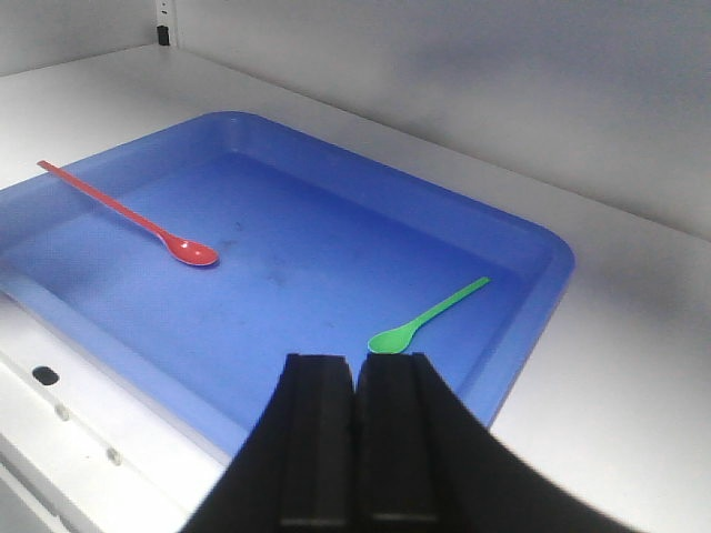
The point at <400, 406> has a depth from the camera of 3.8 inches.
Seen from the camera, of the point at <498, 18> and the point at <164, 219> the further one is the point at <498, 18>.
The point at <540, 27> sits 17.9 inches from the camera.
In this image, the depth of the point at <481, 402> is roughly 9.7 inches.
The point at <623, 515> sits 9.6 inches from the camera.
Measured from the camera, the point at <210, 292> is 12.9 inches away.
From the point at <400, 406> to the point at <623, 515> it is 8.0 inches.
